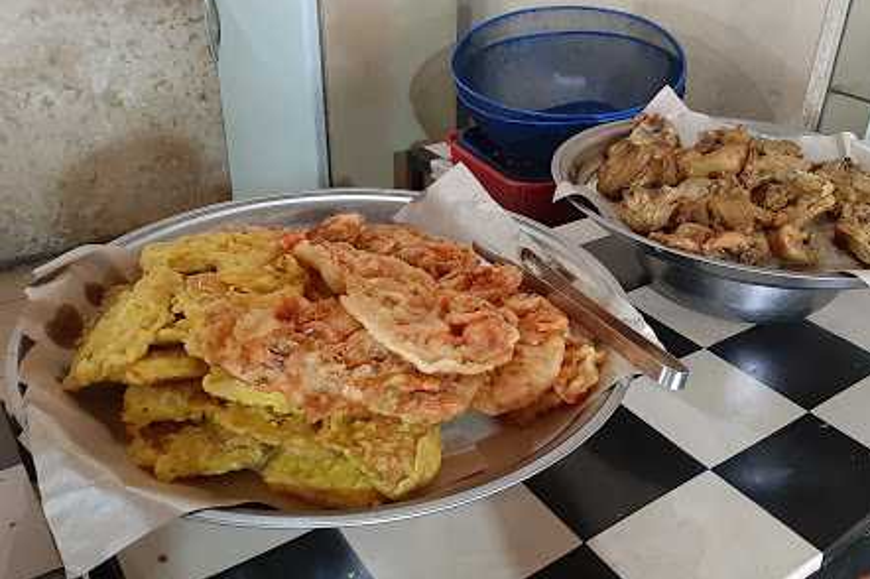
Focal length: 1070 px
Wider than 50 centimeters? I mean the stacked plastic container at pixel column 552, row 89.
No.
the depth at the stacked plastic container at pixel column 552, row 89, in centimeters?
The camera is 168 centimeters from the stacked plastic container at pixel column 552, row 89.
